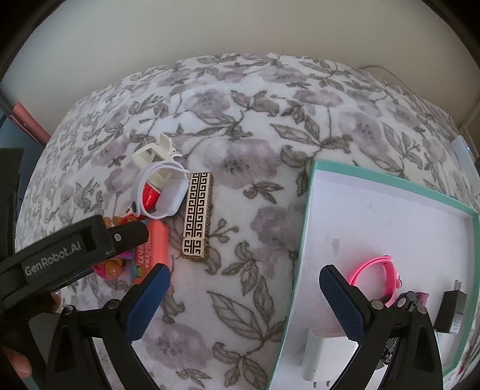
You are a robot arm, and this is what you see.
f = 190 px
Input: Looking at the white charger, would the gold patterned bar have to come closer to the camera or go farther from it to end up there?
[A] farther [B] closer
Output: [B]
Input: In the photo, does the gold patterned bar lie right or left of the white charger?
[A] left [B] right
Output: [A]
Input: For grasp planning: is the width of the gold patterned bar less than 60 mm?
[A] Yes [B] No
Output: [A]
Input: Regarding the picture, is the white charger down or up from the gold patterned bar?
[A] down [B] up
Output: [A]
